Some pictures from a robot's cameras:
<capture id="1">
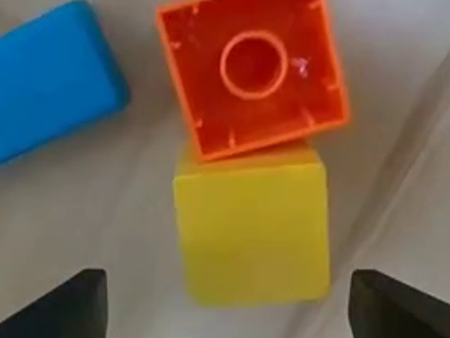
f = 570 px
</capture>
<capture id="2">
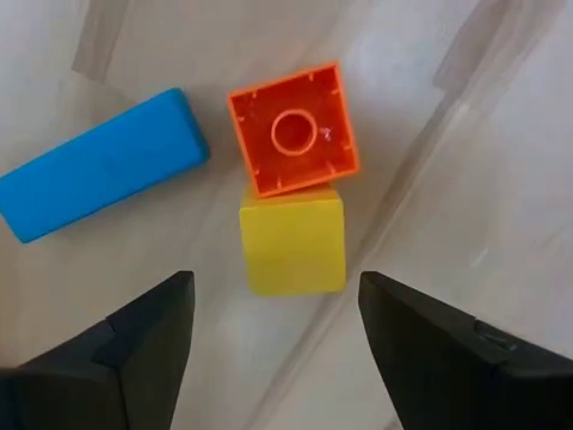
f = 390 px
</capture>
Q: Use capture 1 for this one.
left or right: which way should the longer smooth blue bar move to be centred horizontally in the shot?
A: Right.
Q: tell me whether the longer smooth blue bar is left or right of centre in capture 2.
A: Left.
